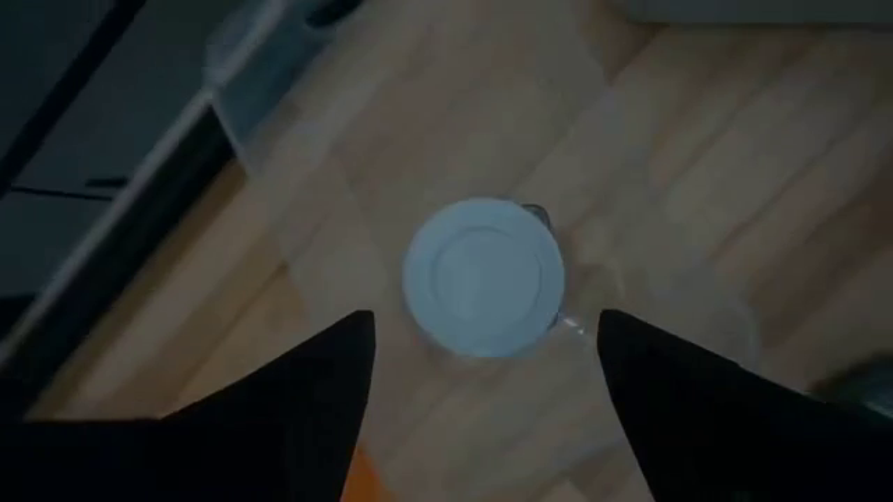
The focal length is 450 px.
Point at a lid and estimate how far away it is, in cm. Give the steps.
Location: (486, 276)
Opposite edges: (402, 277), (564, 277)
Size in the image = 564 − 402 = 162 px
Actual size ≈ 4.5 cm
Depth = focal length × actual size / size in the image = 450 × 4.5 / 162 = 12.5 cm
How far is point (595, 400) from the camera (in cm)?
22.8
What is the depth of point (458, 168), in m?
0.236
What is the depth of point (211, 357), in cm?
26.2
